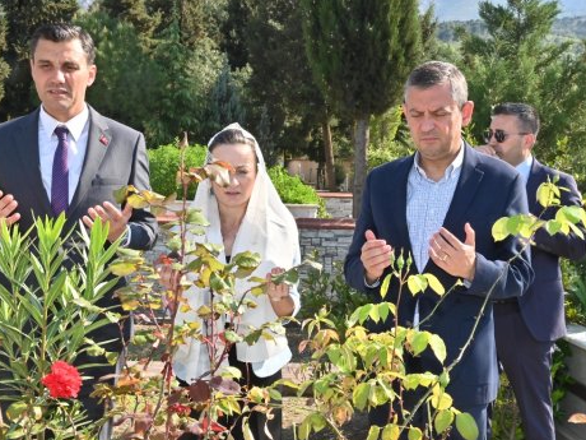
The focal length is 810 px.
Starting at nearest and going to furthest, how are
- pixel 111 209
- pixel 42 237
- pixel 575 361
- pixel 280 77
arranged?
pixel 42 237
pixel 111 209
pixel 575 361
pixel 280 77

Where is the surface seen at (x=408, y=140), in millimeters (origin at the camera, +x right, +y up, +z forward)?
(2856, 1953, 20127)

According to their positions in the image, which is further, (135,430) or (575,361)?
(575,361)

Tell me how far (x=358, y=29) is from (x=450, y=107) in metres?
14.9

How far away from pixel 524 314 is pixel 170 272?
2.11m

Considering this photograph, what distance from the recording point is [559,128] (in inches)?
891

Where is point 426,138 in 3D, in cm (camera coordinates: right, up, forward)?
(44, 27, 271)

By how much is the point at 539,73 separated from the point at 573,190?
21401 millimetres

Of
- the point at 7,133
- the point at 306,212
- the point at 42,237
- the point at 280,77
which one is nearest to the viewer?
the point at 42,237

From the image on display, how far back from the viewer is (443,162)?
9.25 ft

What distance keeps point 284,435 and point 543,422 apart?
60.4 inches

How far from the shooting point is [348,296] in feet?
18.1

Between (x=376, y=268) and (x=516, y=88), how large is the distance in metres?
21.0

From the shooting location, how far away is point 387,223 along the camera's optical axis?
2.84 m

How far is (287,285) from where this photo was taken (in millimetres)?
2384

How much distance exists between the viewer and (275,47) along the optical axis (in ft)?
89.0

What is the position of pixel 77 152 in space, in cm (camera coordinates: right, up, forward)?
(-79, 25, 306)

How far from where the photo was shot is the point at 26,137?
9.96ft

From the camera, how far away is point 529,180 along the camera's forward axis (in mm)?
3958

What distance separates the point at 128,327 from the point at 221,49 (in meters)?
30.6

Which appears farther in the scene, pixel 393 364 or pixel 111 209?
pixel 111 209

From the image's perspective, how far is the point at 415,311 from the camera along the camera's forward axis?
2683mm

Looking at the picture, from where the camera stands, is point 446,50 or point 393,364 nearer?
point 393,364
